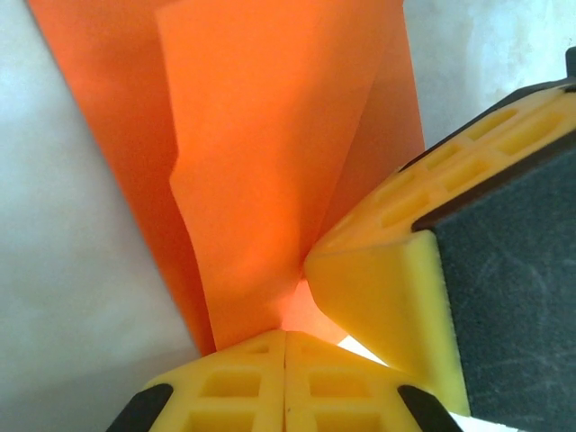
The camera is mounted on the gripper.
Along the optical axis, the point at x=562, y=39 is offset behind the point at x=65, y=238 by 0.111 m.
In this image, the depth of the point at x=189, y=67 is roughly 0.072 m.
The camera's distance to the point at x=379, y=31 is greater than its distance to the point at x=82, y=76 by 0.041 m.
The camera sees the point at x=113, y=308 at a depth of 0.070 m.
The real-world distance between the point at x=189, y=67 and the point at x=82, y=76 is approximately 0.021 m.
